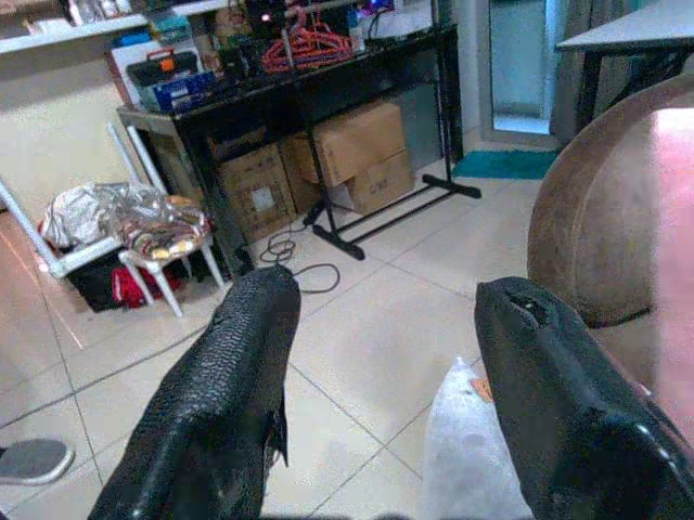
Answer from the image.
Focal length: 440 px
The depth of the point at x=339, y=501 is 96 centimeters.
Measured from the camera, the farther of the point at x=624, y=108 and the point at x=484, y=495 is the point at x=624, y=108.
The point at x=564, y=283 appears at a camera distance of 70 centimeters.
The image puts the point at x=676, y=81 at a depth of 73 centimeters.
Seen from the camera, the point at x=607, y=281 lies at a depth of 69 centimeters.
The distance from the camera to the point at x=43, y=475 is 114 centimeters.
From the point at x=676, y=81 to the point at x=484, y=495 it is 72 centimeters.
